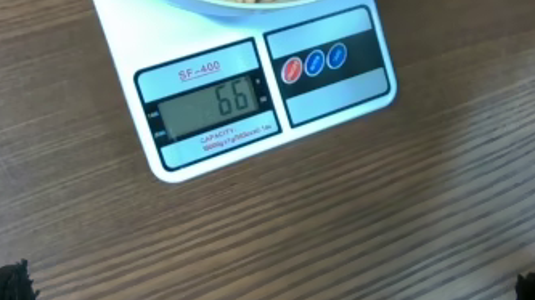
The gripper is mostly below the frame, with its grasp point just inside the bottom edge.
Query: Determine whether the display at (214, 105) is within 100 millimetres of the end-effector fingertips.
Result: nope
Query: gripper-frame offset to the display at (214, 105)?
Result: left: 40 millimetres, down: 48 millimetres and forward: 184 millimetres
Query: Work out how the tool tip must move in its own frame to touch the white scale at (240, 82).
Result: left: 27 millimetres, down: 39 millimetres and forward: 194 millimetres
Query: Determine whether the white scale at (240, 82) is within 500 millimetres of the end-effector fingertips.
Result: yep
